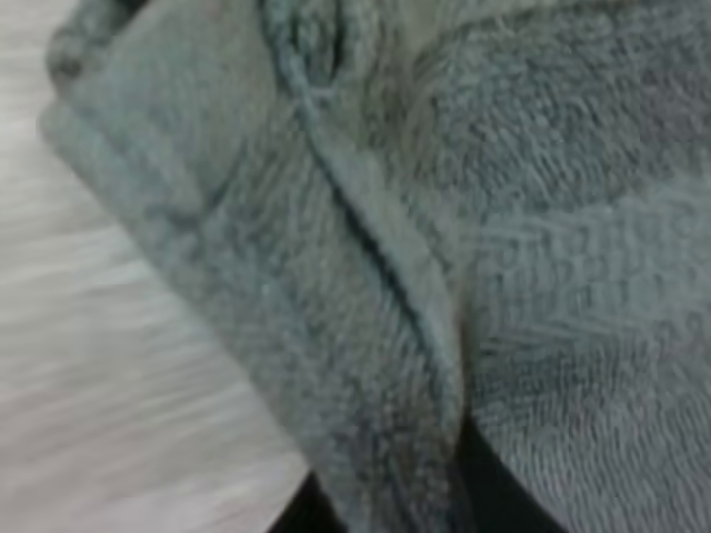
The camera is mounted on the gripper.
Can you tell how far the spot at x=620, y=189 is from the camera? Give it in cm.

about 13.9 centimeters

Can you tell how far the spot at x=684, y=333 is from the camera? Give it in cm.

about 14.6 centimeters

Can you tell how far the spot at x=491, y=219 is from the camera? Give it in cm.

about 13.4 centimeters

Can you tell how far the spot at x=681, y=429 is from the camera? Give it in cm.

about 14.8 centimeters

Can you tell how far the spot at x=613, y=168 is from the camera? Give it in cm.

about 13.8 centimeters

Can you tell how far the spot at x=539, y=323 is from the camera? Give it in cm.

about 13.7 centimeters

